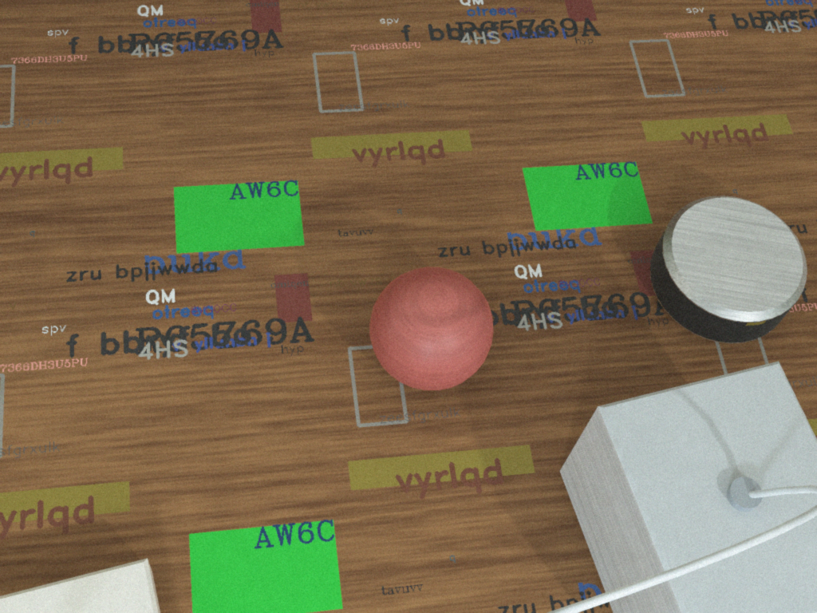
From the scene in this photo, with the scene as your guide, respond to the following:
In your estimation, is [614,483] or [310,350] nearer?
[614,483]

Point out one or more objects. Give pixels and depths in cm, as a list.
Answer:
- ball [431, 328]: 58.9 cm

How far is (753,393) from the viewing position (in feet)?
1.826

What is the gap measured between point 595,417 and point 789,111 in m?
0.322

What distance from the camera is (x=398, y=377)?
610mm

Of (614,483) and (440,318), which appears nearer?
(614,483)

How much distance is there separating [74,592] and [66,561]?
38 millimetres

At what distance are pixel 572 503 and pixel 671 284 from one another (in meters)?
0.140

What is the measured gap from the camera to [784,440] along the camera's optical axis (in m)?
0.546

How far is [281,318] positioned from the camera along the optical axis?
0.654m

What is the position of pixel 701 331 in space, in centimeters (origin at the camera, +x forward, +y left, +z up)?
(66.5, -16.9, -1.4)

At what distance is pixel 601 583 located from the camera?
0.598m

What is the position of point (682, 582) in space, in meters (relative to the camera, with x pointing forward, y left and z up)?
(0.508, -0.121, -0.122)

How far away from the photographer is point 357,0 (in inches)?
30.50

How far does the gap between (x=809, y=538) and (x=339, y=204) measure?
0.327 metres

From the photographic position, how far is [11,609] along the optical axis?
537 mm

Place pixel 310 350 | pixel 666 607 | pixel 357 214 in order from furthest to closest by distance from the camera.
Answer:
pixel 357 214
pixel 310 350
pixel 666 607

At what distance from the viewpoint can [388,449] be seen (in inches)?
24.49
